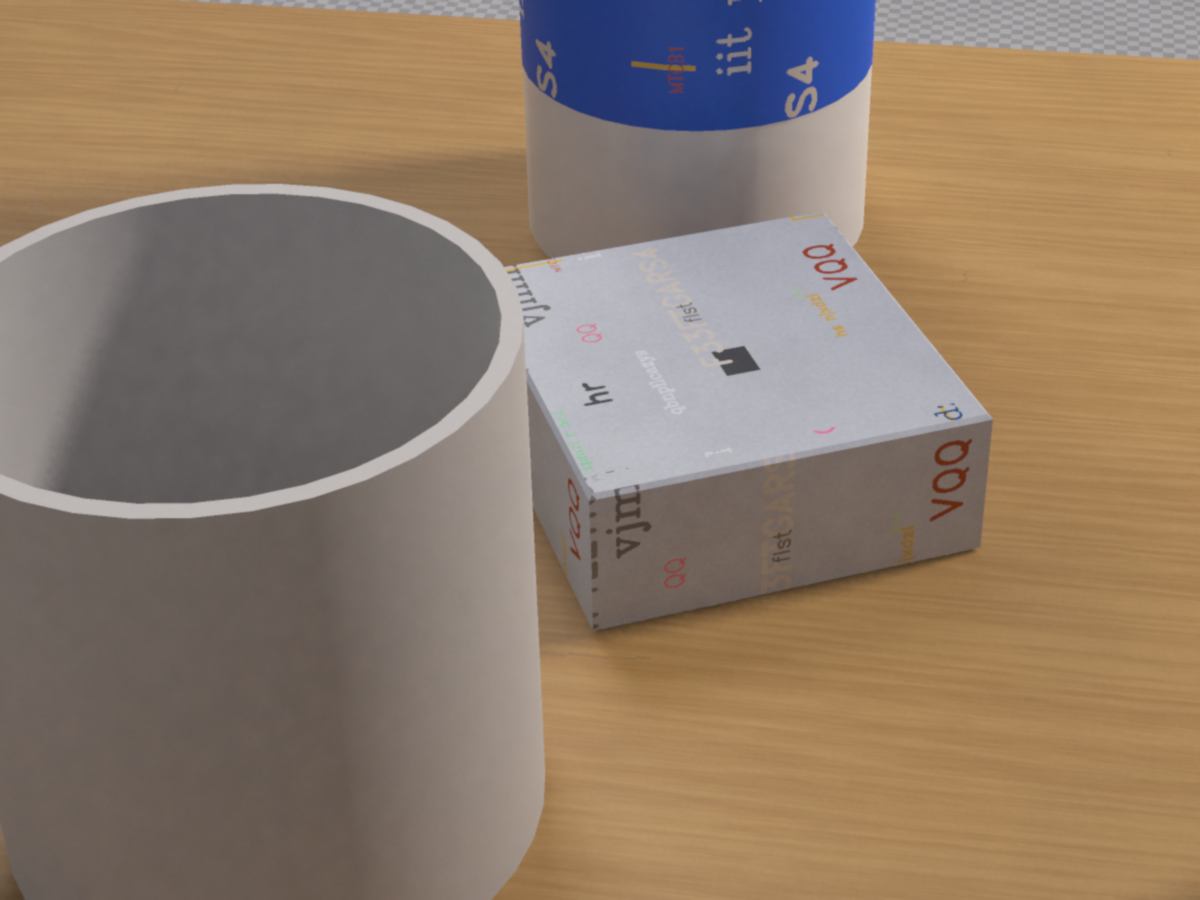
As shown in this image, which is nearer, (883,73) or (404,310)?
(404,310)

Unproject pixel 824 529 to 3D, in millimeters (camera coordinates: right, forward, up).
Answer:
(39, 388, -14)

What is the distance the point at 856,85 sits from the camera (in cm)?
46.7

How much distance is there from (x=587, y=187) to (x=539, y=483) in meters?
0.089

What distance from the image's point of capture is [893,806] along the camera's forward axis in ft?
1.147

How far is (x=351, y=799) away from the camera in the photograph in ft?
0.996

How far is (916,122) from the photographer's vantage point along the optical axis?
1.773 ft

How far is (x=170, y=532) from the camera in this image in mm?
272

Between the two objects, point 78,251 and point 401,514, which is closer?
point 401,514

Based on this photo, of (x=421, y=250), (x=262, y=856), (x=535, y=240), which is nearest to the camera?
(x=262, y=856)

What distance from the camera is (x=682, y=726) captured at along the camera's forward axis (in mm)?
366

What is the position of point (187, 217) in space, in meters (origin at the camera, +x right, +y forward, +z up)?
(-0.063, 0.339, 0.035)

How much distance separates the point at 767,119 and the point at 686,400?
0.287 ft

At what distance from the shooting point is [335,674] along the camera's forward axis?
11.43 inches

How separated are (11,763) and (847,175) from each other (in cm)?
23.7

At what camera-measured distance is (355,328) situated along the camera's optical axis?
0.348 m

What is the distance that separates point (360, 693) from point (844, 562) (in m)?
0.125
